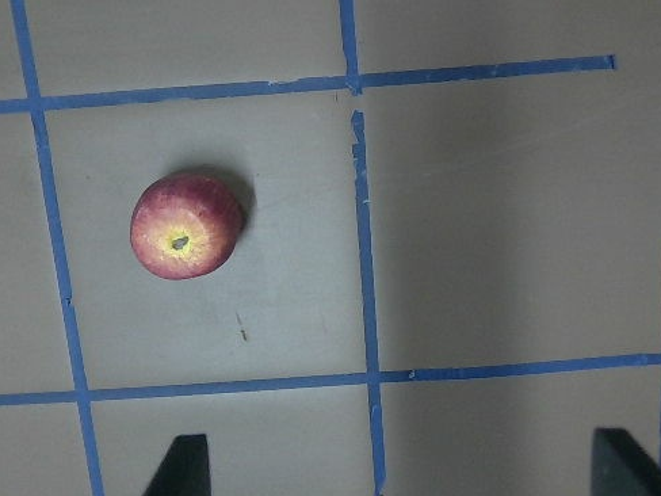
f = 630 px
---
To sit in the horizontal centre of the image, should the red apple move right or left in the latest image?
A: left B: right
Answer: B
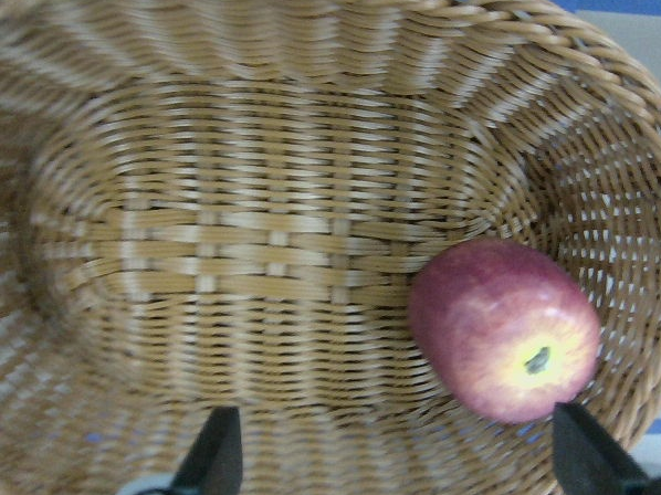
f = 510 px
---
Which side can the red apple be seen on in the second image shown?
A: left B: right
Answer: B
